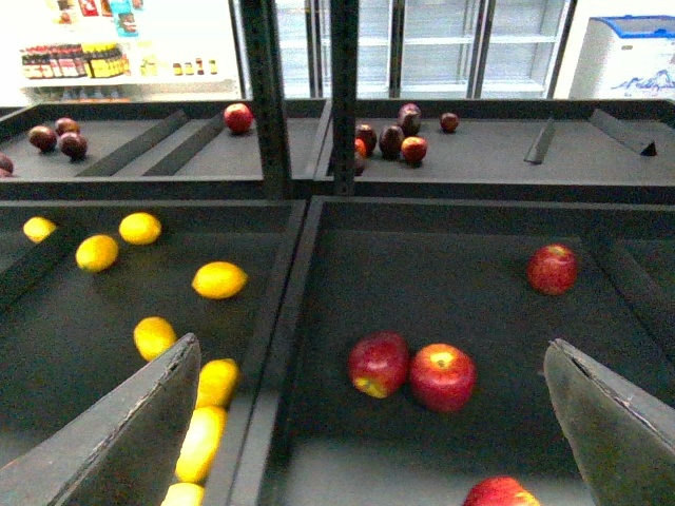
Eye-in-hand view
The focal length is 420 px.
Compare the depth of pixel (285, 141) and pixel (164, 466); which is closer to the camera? Pixel (164, 466).
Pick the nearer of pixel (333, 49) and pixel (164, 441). Pixel (164, 441).
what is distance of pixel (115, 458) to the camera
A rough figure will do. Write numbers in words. Sixty-eight millimetres.
